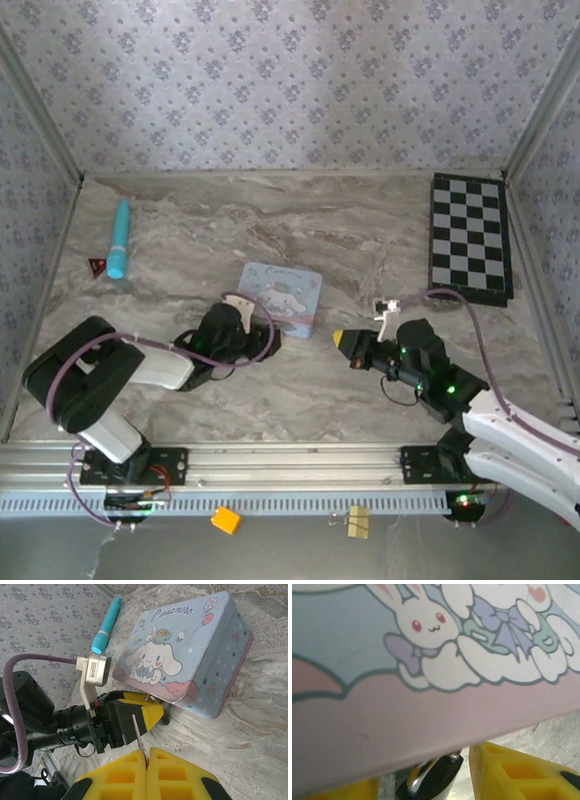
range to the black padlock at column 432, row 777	9.7 centimeters.
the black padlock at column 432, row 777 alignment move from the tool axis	Right by 0.4 centimeters; down by 1.4 centimeters.
